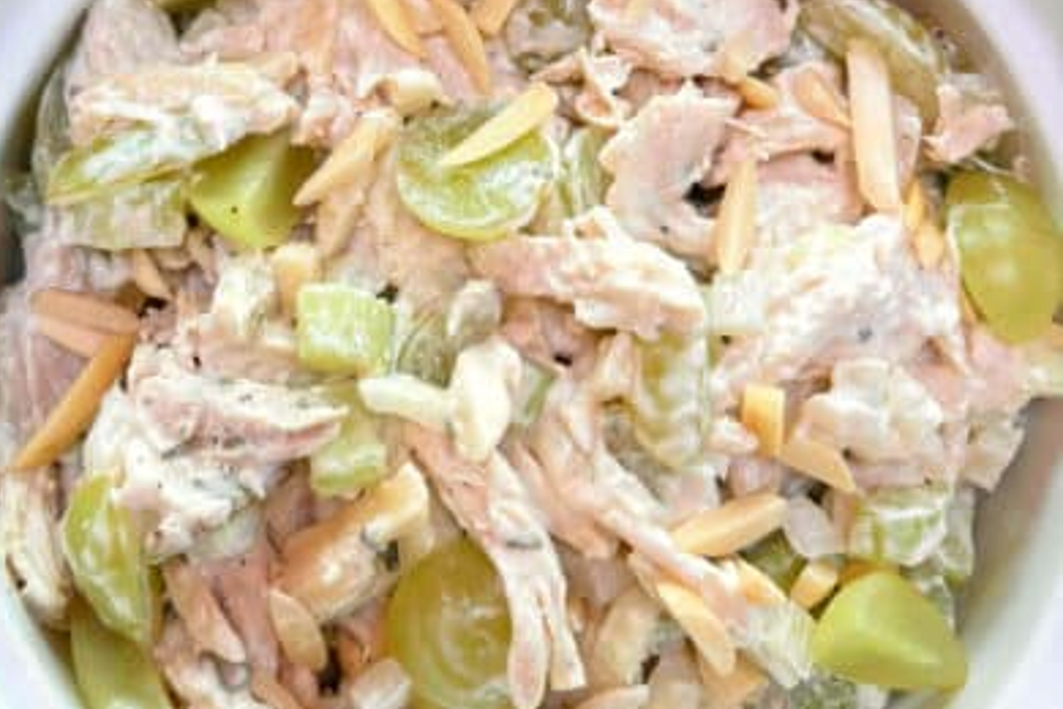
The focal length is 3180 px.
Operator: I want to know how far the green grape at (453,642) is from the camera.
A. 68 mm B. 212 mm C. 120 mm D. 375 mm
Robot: D
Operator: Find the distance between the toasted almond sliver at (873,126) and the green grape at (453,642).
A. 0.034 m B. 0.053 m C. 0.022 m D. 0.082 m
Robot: D
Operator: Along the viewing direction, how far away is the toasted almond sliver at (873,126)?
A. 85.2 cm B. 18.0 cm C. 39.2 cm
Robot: C
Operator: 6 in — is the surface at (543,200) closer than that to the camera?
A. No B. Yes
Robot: A
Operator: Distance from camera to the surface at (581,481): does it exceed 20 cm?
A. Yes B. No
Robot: A
